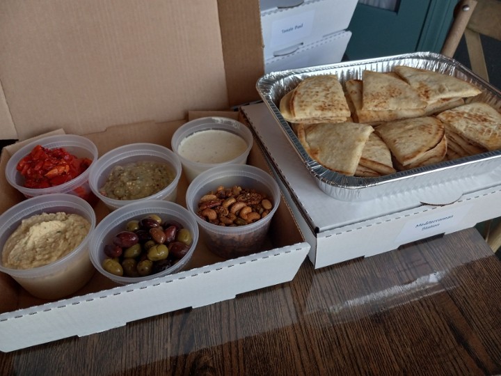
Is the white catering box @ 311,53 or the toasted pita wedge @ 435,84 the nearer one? The toasted pita wedge.
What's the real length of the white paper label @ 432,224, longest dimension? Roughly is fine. 9 centimetres.
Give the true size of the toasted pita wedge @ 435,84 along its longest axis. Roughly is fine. 11 centimetres.
